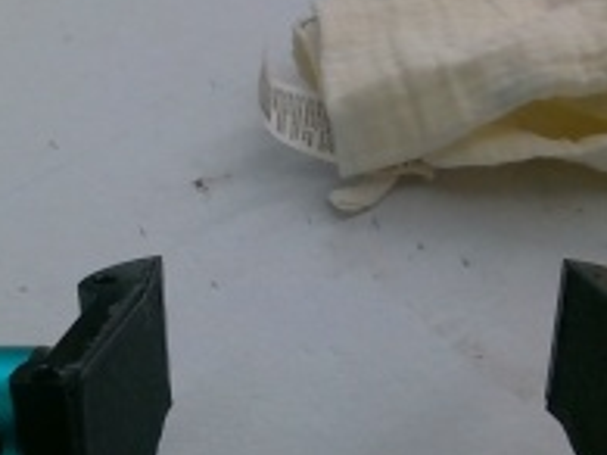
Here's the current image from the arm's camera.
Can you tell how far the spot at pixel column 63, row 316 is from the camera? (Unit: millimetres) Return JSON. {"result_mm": 186}
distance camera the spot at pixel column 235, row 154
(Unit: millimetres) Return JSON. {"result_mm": 238}
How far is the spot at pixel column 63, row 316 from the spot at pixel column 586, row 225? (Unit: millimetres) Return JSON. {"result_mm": 162}
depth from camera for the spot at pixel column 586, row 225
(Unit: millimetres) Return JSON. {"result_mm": 217}
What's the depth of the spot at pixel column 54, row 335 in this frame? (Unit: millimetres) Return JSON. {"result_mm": 182}
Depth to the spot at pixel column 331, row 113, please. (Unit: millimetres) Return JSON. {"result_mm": 211}
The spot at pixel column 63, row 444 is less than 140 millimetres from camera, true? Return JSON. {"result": true}
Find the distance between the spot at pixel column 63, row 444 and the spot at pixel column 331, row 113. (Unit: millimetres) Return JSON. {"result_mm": 156}
